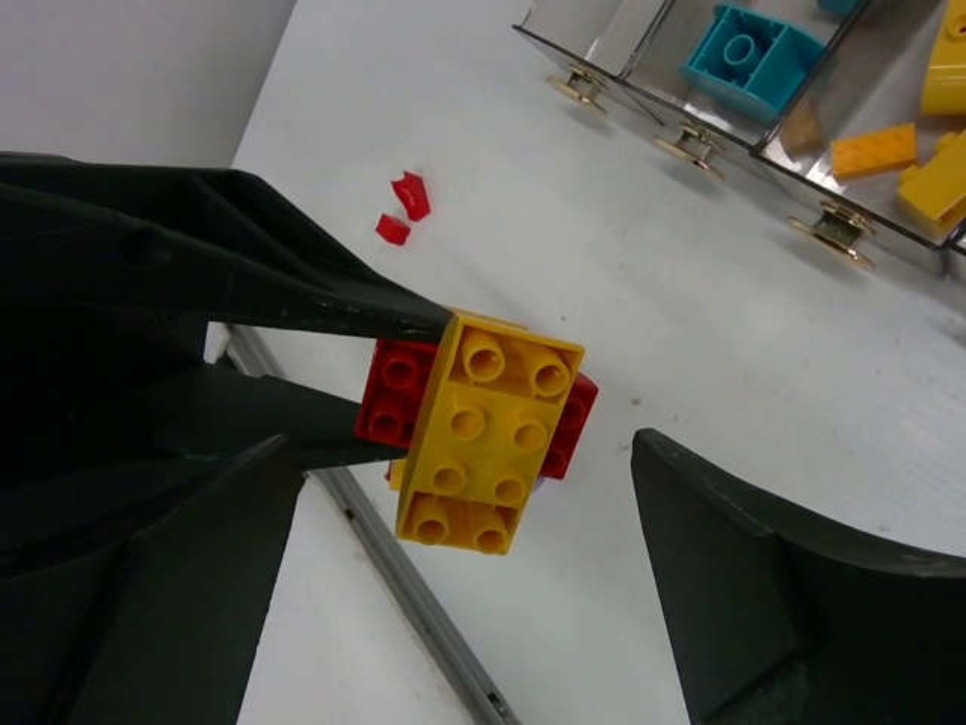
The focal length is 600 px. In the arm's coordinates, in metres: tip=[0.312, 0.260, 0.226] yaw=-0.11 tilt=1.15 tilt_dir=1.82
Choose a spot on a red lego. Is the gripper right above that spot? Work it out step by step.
Red lego: at (565, 452)
Going straight down, the gripper lands at: (465, 443)
Gap right in the image ≈ 0.006 m
Gap up in the image ≈ -0.002 m
Image right, in the arm's axes = (cos(yaw), sin(yaw)) = (cos(-0.11), sin(-0.11)) = (0.994, -0.110)
Image up, in the arm's axes = (-sin(yaw), cos(yaw)) = (0.110, 0.994)
Move = gap right * image right + gap up * image up = 0.006 * (0.994, -0.110) + (-0.002) * (0.110, 0.994) = (0.006, -0.003) m
Goal = tip + move = (0.312, 0.260) + (0.006, -0.003) = (0.318, 0.257) m
Distance to move = sqrt(0.006^2 + (-0.003)^2) = 0.007 m
Lined up (within 0.02 m)? 0.007 < 0.02, so yes
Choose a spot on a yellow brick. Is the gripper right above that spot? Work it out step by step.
Yellow brick: at (501, 378)
Going straight down, the gripper lands at: (465, 443)
Gap right in the image ≈ 0.011 m
Gap up in the image ≈ 0.015 m
Image right, in the arm's axes = (cos(yaw), sin(yaw)) = (cos(-0.11), sin(-0.11)) = (0.994, -0.110)
Image up, in the arm's axes = (-sin(yaw), cos(yaw)) = (0.110, 0.994)
Move = gap right * image right + gap up * image up = 0.011 * (0.994, -0.110) + 0.015 * (0.110, 0.994) = (0.013, 0.014) m
Goal = tip + move = (0.312, 0.260) + (0.013, 0.014) = (0.325, 0.274) m
Distance to move = sqrt(0.013^2 + 0.014^2) = 0.019 m
Lined up (within 0.02 m)? 0.019 < 0.02, so yes
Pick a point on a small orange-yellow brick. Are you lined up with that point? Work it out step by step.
Small orange-yellow brick: at (867, 154)
Going straight down, the gripper lands at: (465, 443)
Gap right in the image ≈ 0.077 m
Gap up in the image ≈ 0.127 m
Image right, in the arm's axes = (cos(yaw), sin(yaw)) = (cos(-0.11), sin(-0.11)) = (0.994, -0.110)
Image up, in the arm's axes = (-sin(yaw), cos(yaw)) = (0.110, 0.994)
Move = gap right * image right + gap up * image up = 0.077 * (0.994, -0.110) + 0.127 * (0.110, 0.994) = (0.091, 0.118) m
Goal = tip + move = (0.312, 0.260) + (0.091, 0.118) = (0.403, 0.378) m
Distance to move = sqrt(0.091^2 + 0.118^2) = 0.149 m
Lined up (within 0.02 m)? 0.149 >= 0.02, so no
